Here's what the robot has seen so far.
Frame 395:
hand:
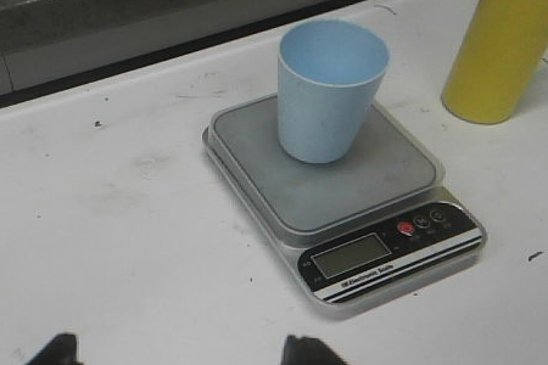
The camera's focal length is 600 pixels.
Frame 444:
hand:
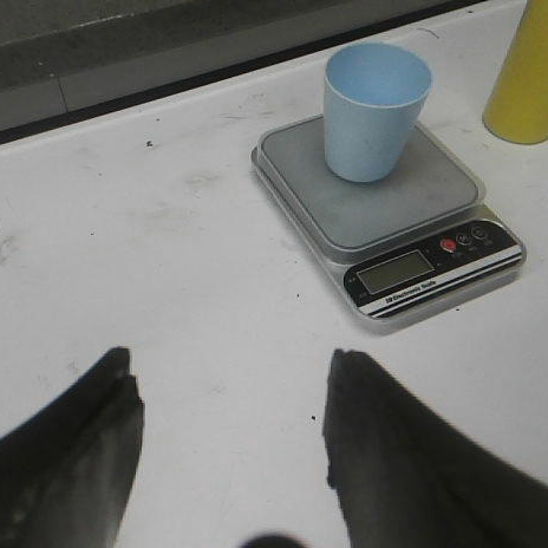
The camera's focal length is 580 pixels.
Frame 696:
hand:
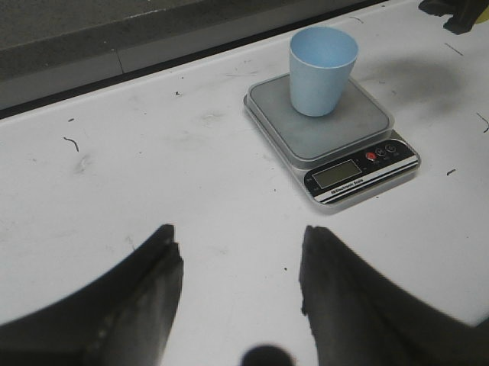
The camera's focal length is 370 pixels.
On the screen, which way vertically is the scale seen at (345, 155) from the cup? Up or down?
Down.
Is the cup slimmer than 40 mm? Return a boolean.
False
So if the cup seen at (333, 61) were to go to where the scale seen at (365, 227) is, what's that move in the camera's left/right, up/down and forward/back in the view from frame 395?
Right 23 mm, then down 123 mm, then back 6 mm.
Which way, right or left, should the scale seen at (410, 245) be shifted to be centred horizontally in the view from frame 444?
Left.
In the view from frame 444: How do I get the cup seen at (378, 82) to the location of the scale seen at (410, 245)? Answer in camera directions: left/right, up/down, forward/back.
Right 23 mm, then down 123 mm, then back 4 mm.
